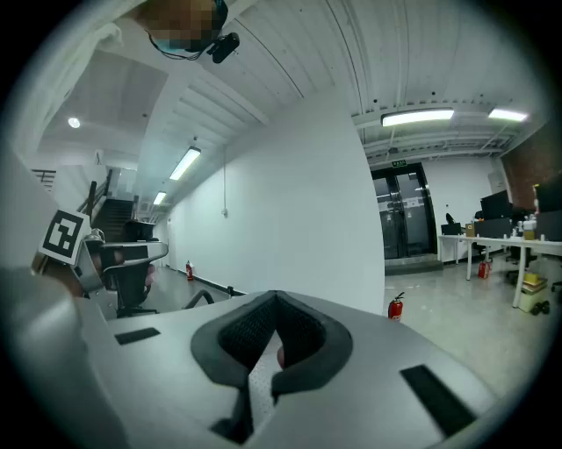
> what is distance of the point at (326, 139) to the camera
I'd estimate 111.2 centimetres.
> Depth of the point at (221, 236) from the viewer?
190.7 centimetres.
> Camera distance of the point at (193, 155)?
The camera is 159.9 centimetres from the point at (193, 155).
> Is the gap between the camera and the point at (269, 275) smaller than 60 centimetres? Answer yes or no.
no
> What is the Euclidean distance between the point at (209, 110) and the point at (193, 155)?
About 66.8 centimetres.
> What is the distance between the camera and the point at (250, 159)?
The camera is 163.4 centimetres from the point at (250, 159).
